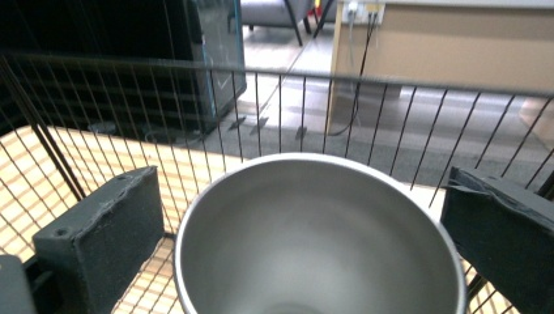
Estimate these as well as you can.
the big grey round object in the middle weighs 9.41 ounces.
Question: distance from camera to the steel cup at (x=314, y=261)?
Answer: About 12.6 centimetres.

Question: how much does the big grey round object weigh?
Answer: 9.41 ounces

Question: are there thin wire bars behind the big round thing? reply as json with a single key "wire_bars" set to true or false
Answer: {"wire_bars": true}

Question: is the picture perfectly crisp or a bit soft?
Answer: a bit soft

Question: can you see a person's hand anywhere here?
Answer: no, there's no hand in view.

